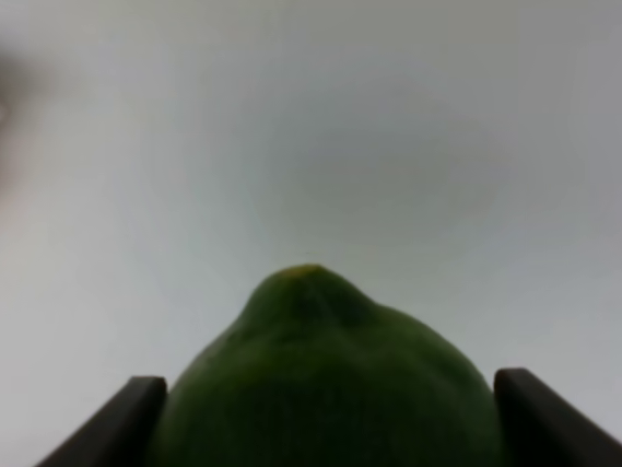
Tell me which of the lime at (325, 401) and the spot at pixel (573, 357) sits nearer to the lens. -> The lime at (325, 401).
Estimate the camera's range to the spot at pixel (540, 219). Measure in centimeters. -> 19.2 centimeters.
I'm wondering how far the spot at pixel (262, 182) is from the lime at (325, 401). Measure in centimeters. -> 11.0 centimeters.
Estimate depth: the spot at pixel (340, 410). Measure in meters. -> 0.086 meters.
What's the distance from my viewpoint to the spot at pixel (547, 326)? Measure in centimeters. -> 20.1 centimeters.
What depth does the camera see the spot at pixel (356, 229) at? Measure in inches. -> 7.6 inches.
